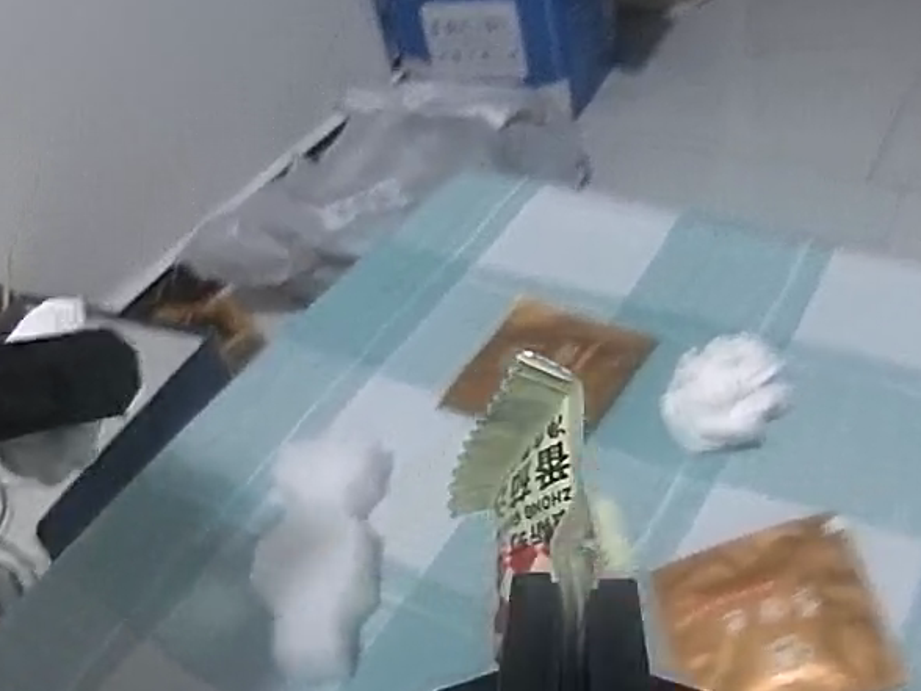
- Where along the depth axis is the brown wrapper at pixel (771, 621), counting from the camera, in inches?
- Around 10.5 in.
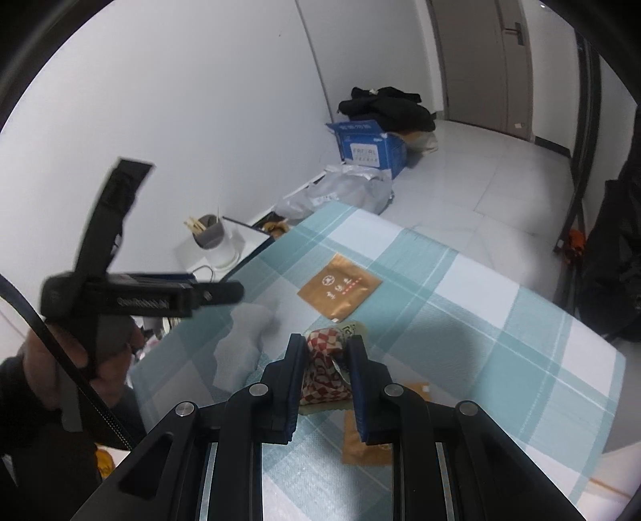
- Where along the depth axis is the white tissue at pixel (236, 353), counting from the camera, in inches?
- Around 7.8 in.
